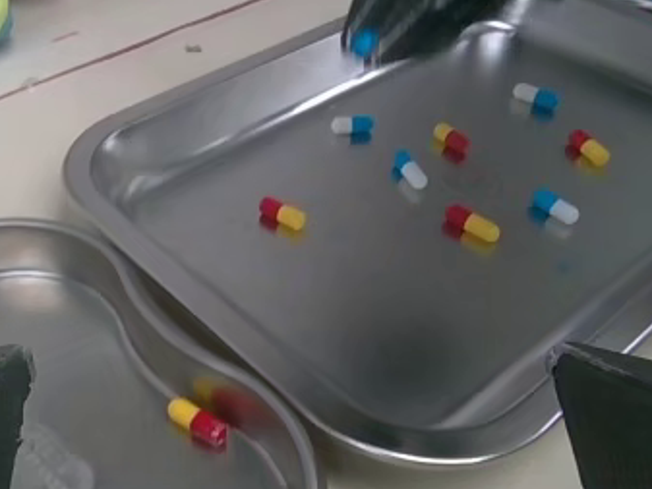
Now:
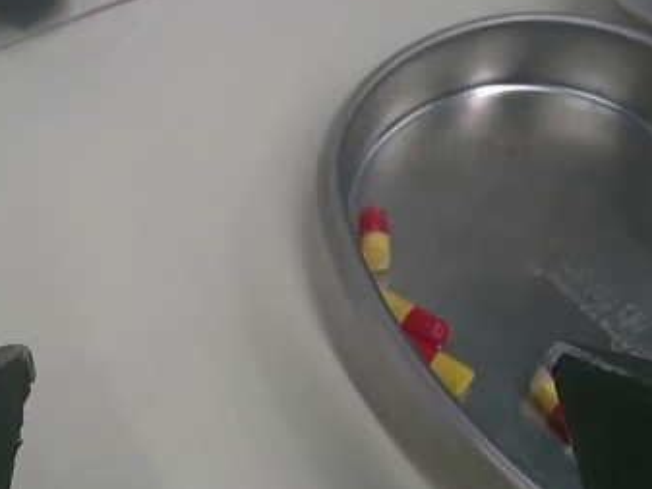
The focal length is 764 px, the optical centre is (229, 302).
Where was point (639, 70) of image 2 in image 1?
[85, 258]
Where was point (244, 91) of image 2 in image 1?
out of view
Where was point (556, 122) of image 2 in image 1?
[31, 300]
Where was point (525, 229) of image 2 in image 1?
out of view
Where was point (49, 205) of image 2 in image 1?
out of view
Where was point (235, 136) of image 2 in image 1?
out of view
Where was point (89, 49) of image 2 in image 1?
out of view
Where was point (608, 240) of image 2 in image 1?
[58, 395]
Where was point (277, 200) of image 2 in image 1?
out of view
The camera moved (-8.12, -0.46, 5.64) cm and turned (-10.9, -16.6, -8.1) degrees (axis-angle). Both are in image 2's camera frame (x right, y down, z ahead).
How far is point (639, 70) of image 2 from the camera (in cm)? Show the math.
Same point in image 1: (85, 258)
Lens distortion: small
Without the rotation = (85, 258) rotated by (10.9, 16.6, 8.1) degrees = (326, 105)
Disparity in x = 326 - 639 = -313 px
Pixels from centre = 326 - 229 = 97 px
Depth = (focal length * move right - pixels from centre * move ahead) / disparity = (764 * (-8.12) - 97 * 5.64) / (-313) = (-6203.68 - 547.08) / (-313) = -6750.76 / (-313) = 21.6 cm
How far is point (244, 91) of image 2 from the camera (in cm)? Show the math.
Same point in image 1: out of view, so can't triangulate
Estimated depth ≈ 24.4 cm
